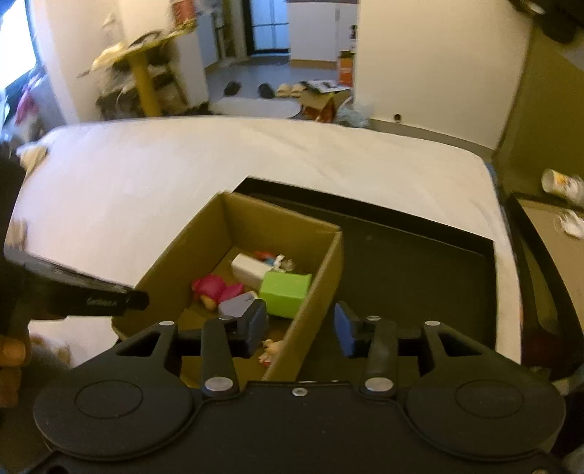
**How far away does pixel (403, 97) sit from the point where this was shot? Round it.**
123 centimetres

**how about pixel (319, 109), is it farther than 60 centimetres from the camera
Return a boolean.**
True

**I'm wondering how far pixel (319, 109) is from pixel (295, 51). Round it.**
135 centimetres

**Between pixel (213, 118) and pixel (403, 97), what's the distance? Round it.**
106 centimetres

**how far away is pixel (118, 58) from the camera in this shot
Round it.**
59 centimetres

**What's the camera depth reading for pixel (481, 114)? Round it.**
112 centimetres

